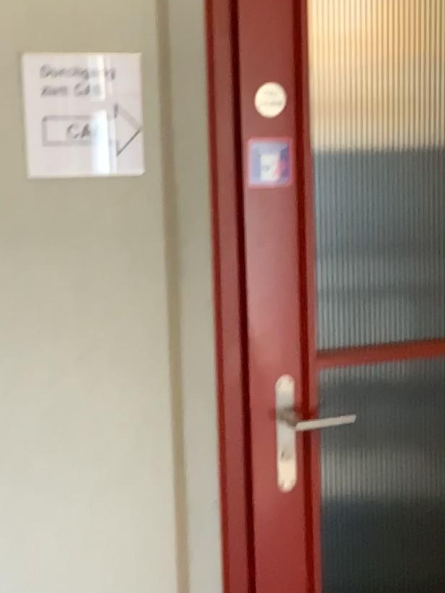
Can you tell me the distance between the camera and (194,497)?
225 centimetres

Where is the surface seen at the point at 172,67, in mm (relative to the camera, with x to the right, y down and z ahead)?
(-89, -413, 2111)

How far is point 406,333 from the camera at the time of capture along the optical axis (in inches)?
109

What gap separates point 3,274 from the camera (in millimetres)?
2071

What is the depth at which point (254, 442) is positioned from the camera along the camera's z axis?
235 cm

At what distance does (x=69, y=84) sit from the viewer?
2069mm

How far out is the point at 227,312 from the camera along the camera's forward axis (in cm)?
228

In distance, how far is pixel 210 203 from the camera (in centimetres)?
222

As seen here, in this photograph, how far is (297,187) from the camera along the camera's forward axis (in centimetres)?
229

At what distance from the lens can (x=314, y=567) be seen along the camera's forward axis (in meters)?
2.38

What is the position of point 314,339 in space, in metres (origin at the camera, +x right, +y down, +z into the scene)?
(0.21, 0.10, 2.60)
